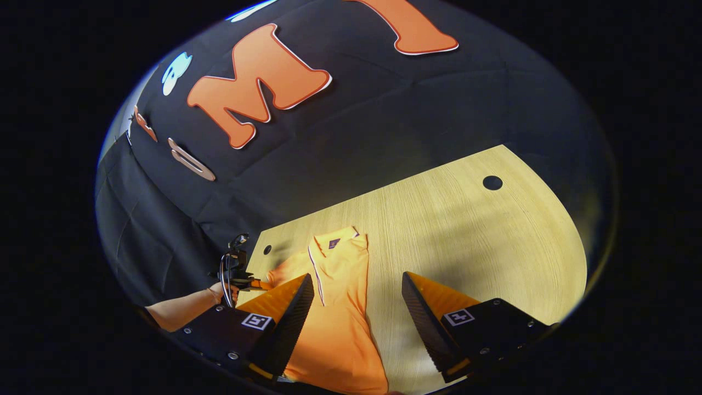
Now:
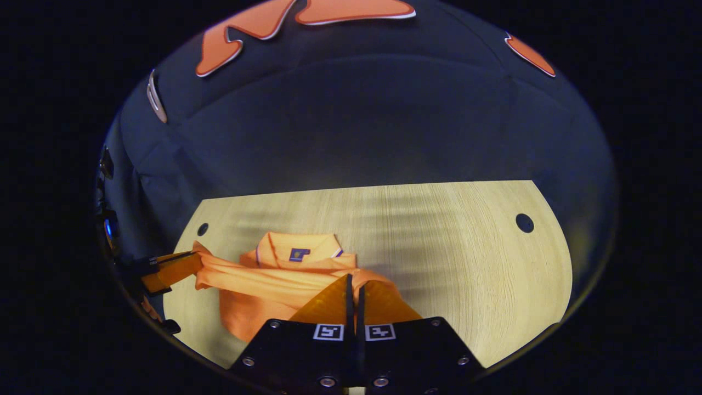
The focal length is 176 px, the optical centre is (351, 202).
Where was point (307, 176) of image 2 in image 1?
[329, 196]
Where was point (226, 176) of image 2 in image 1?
[275, 209]
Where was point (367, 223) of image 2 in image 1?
[372, 215]
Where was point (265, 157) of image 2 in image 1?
[298, 190]
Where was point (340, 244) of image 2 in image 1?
[357, 230]
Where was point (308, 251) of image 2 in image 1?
[339, 240]
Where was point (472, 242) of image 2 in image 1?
[443, 209]
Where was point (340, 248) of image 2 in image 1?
[356, 232]
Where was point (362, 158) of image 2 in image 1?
[356, 175]
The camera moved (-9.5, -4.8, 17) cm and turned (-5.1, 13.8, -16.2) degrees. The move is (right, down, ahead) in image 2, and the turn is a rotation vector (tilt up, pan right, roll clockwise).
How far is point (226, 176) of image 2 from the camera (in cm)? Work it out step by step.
Same point in image 1: (275, 209)
Lens distortion: too large to triangulate
Estimated depth ≈ 38.1 cm
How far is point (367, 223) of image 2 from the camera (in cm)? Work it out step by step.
Same point in image 1: (372, 215)
Lens distortion: small
Without the rotation = (372, 215) rotated by (5.1, -13.8, 16.2) degrees = (328, 199)
Disparity in x = 328 − 367 = -39 px
Pixels from centre = 328 − 351 = -23 px
Depth = (focal length × move right − pixels from centre × move ahead) ÷ disparity = (176 × (-9.5) − (-23) × 17) ÷ (-39) = (-1672 − (-391)) ÷ (-39) = -1281 ÷ (-39) = 32.8 cm
